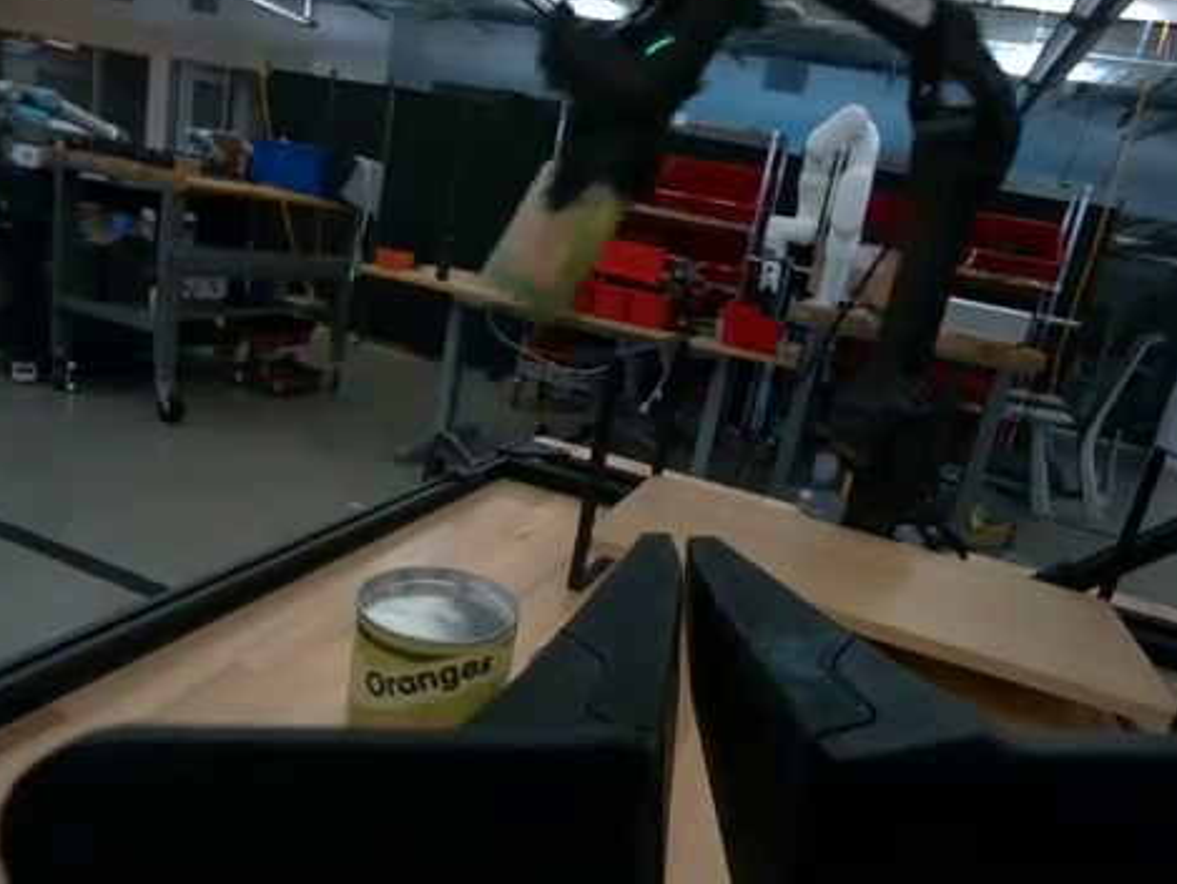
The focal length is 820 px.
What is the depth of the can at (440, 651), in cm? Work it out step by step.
Real size ≈ 6.3 cm
Edge pixels: (353, 643), (511, 658)
Apparent size = √((511 - 353)² + (658 - 643)²) = 159 px
Distance = focal length × real size / apparent size = 820 × 6.3 / 159 = 32.5 cm
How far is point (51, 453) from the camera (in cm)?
298.6
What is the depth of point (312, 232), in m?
4.205
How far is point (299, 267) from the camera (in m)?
4.099
